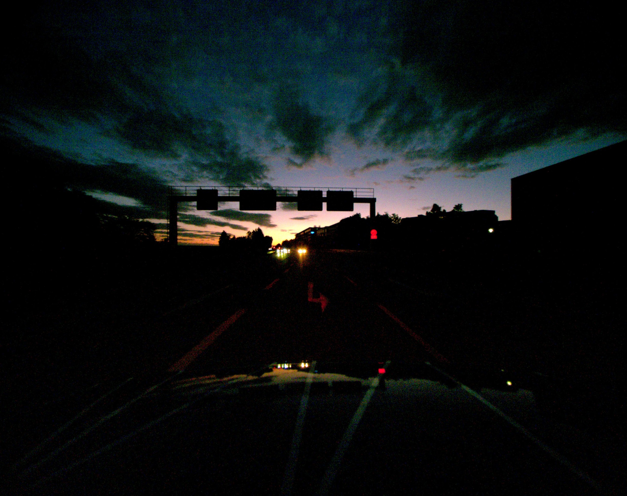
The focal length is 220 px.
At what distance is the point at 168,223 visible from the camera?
22812 millimetres

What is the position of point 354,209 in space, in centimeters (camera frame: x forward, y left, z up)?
(2482, -443, 461)

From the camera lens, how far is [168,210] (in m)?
23.0

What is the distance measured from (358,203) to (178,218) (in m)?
19.6

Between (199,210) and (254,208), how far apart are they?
5.90m

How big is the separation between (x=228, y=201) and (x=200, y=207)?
3.26 metres

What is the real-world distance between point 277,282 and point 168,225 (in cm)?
1804

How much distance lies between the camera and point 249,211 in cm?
2414

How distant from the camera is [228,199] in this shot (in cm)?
2317

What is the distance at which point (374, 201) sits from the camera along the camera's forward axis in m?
23.8

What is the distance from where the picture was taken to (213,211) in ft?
78.4

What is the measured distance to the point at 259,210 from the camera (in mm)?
24242

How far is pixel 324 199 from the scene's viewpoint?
2393 centimetres

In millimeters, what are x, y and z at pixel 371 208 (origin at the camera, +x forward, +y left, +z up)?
(23865, -6158, 4494)

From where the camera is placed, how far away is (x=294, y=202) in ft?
78.4

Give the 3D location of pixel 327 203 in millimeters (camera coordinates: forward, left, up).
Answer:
(24430, -1381, 5190)
